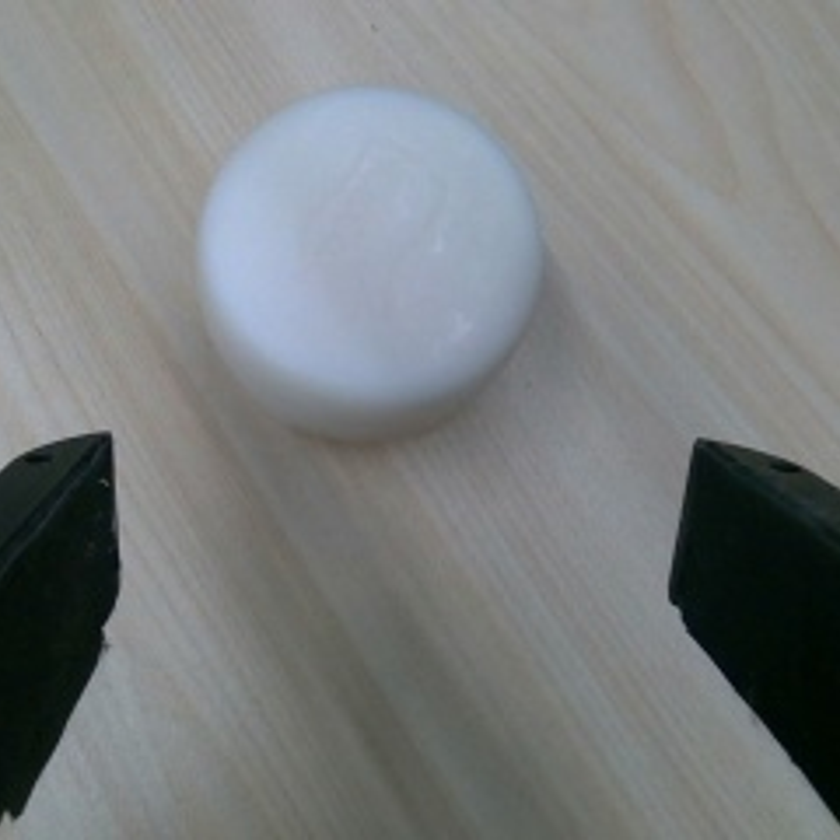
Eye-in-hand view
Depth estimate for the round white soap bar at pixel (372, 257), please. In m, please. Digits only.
0.135
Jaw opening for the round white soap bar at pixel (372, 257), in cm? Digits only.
6.4
